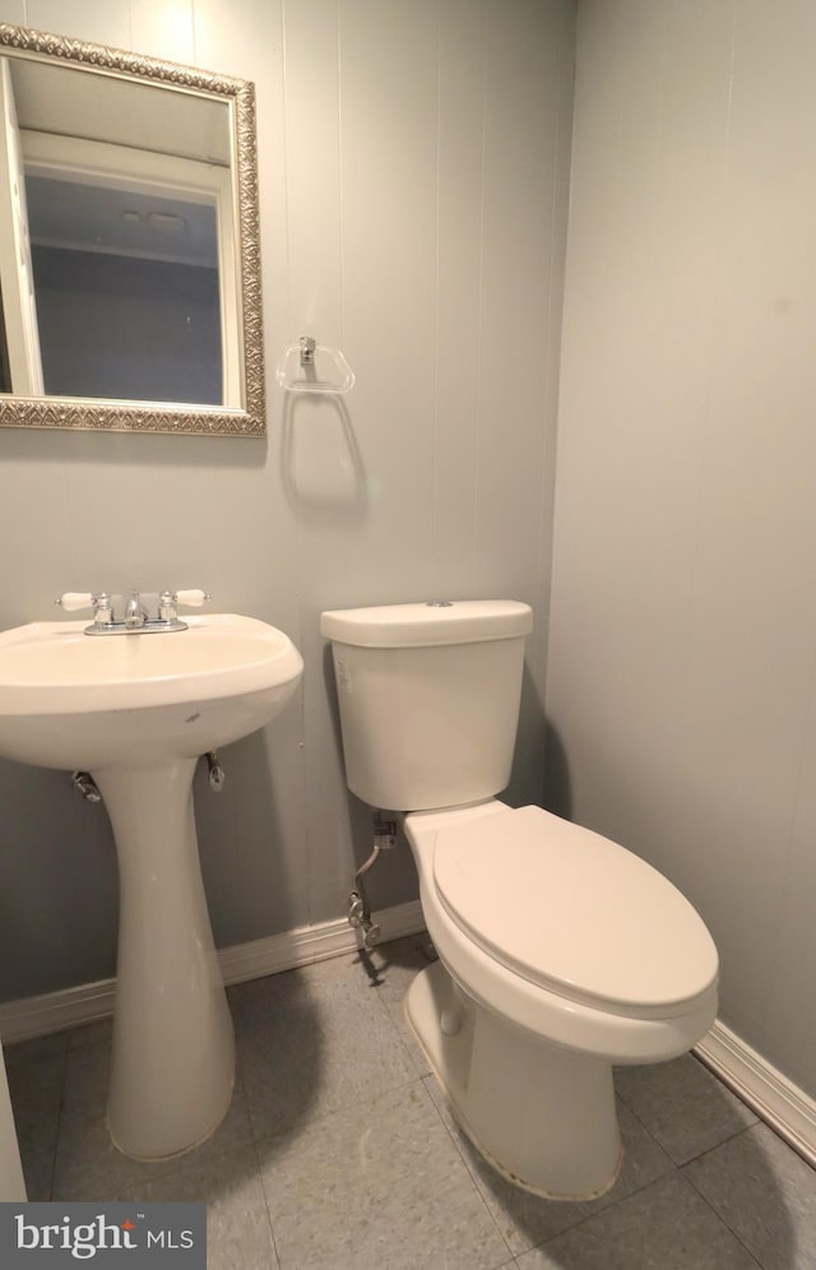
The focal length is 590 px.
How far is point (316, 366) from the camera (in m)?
1.12
